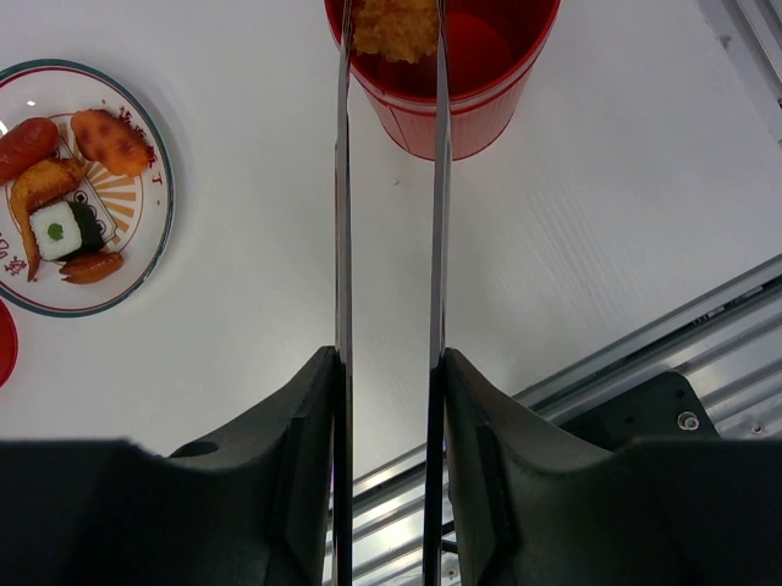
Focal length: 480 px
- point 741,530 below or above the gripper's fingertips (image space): below
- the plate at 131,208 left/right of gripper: left
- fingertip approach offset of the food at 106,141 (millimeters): 242
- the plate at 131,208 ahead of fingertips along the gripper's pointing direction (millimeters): 224
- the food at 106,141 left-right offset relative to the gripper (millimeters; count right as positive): -216
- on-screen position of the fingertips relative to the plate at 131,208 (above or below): below
